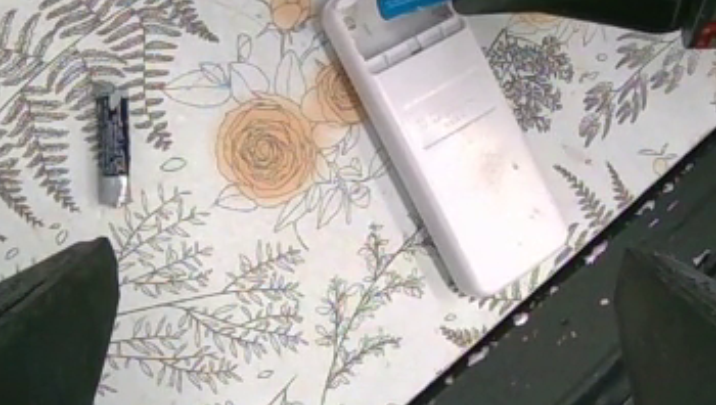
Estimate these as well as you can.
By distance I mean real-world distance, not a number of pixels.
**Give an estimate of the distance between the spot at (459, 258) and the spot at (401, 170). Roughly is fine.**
Approx. 4 cm

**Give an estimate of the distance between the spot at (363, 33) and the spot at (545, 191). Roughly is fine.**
Approx. 10 cm

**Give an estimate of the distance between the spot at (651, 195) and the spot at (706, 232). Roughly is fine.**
Approx. 3 cm

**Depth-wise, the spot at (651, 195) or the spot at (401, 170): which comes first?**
The spot at (401, 170)

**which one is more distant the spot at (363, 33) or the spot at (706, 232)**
The spot at (706, 232)

